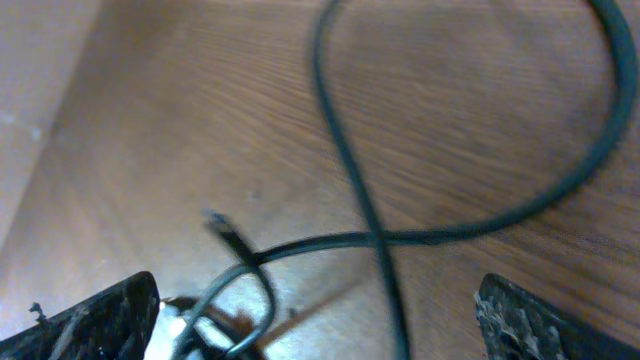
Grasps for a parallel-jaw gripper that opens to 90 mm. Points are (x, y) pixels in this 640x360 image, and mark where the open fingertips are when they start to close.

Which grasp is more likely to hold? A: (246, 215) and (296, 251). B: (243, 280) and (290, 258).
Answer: B

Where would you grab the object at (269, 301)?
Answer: [[246, 278], [287, 266]]

